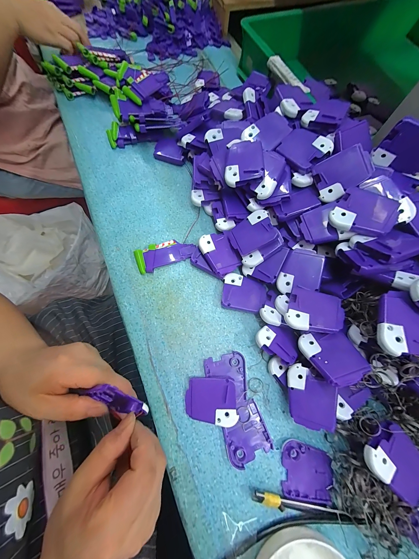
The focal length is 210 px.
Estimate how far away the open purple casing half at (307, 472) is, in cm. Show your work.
Edge pixels: (304, 443), (304, 502)
Physical span ~ 6.7 cm
Span in pixels = 502 - 443 = 59 px
Depth = focal length * physical span / span in pixels = 210 * 6.7 / 59 = 23.8 cm
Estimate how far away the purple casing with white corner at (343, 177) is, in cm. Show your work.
Edge pixels: (316, 187), (370, 157)
Physical span ~ 7.7 cm
Span in pixels = sqrt((370 - 316)**2 + (187 - 157)**2) = 62 px
Depth = focal length * physical span / span in pixels = 210 * 7.7 / 62 = 26.1 cm
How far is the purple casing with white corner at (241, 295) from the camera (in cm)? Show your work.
Edge pixels: (222, 289), (266, 297)
Physical span ~ 6.4 cm
Span in pixels = sqrt((266 - 222)**2 + (297 - 289)**2) = 45 px
Depth = focal length * physical span / span in pixels = 210 * 6.4 / 45 = 29.9 cm
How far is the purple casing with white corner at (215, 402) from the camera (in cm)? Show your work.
Edge pixels: (185, 402), (236, 402)
Physical span ~ 6.3 cm
Span in pixels = 236 - 185 = 51 px
Depth = focal length * physical span / span in pixels = 210 * 6.3 / 51 = 25.9 cm
